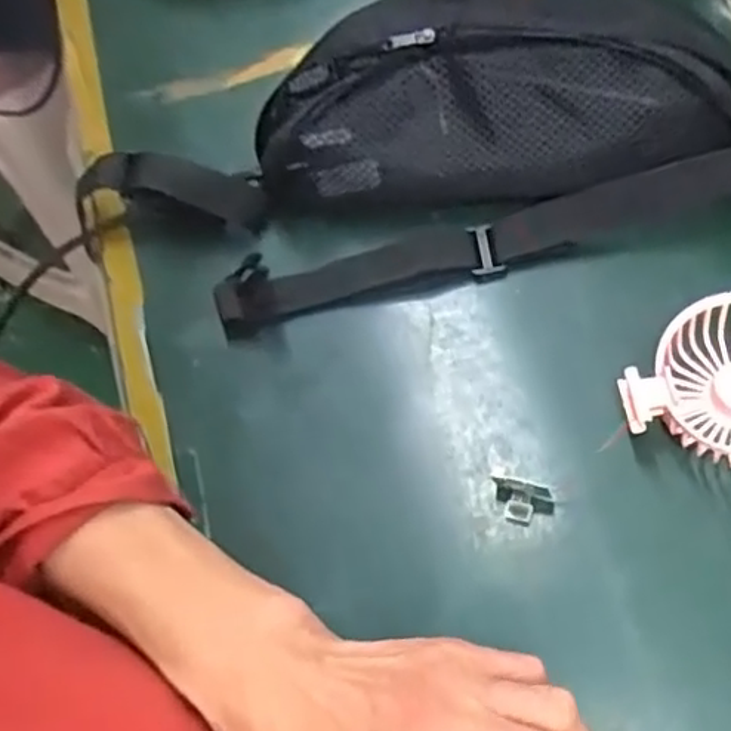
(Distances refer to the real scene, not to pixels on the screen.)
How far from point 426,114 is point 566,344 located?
0.144 metres

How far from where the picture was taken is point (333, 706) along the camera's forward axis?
11.87 inches

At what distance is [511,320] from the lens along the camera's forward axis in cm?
46.6

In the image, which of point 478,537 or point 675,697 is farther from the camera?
point 478,537

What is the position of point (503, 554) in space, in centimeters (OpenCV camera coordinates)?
(7.0, 9.4, 40.6)

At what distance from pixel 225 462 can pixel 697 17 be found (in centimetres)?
38.3

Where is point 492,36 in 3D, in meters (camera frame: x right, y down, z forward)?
(0.071, -0.169, 0.460)

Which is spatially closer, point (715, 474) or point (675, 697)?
point (675, 697)

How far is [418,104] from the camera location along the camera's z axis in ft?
1.562

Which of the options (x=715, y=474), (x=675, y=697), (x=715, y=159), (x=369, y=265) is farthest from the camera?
(x=369, y=265)

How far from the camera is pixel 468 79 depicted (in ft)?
1.534

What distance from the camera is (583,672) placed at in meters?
0.370

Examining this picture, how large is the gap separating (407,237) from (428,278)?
29mm

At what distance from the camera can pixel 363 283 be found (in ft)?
1.622

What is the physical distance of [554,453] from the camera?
421 mm

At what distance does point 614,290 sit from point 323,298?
0.163 m

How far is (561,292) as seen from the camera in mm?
467

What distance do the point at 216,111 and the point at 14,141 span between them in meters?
0.599

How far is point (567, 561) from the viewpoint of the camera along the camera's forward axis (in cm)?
39.7

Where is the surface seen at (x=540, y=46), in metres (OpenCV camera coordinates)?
(0.096, -0.165, 0.455)

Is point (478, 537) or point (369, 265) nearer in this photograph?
point (478, 537)

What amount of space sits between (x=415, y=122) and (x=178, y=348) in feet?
0.611

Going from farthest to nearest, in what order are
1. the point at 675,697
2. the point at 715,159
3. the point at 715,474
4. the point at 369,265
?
1. the point at 369,265
2. the point at 715,159
3. the point at 715,474
4. the point at 675,697
